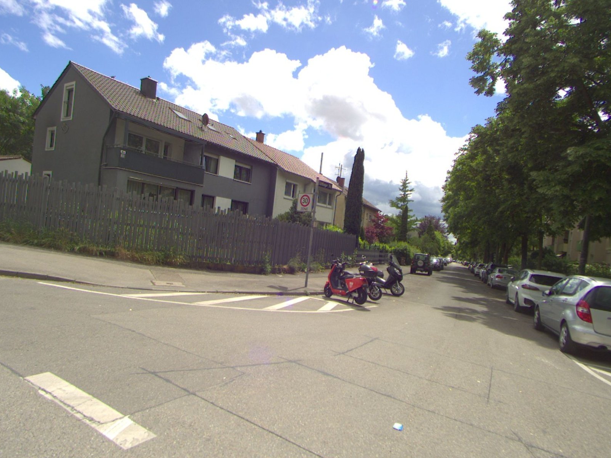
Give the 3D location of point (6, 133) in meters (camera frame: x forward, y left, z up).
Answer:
(29.57, 23.73, 7.30)

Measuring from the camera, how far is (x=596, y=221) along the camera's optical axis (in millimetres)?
19989

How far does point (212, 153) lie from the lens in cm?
2473

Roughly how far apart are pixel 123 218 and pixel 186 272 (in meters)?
2.48

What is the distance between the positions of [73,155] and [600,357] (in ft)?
79.4

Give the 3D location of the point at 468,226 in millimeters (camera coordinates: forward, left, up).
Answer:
(33331, -14226, 155)

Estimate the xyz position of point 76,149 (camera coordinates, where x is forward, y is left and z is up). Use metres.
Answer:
(20.86, 12.76, 4.29)

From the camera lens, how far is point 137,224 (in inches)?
445

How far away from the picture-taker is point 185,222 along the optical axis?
1191 centimetres

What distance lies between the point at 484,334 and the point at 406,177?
5679cm

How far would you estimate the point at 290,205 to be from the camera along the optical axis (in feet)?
102

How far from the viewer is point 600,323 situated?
732 cm

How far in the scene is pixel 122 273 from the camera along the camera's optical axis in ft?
30.2

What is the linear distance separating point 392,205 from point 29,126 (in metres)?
48.8

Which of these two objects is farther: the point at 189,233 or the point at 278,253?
the point at 278,253

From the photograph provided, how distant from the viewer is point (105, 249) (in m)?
10.9

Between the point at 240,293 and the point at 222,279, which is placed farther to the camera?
the point at 222,279

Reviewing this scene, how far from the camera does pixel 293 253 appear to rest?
51.4ft

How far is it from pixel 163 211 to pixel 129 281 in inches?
134

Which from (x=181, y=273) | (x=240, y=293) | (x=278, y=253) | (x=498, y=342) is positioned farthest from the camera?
(x=278, y=253)

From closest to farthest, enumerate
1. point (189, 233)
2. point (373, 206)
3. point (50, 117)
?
point (189, 233)
point (50, 117)
point (373, 206)

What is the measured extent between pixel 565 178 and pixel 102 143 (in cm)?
2037

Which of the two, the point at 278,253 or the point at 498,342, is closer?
the point at 498,342
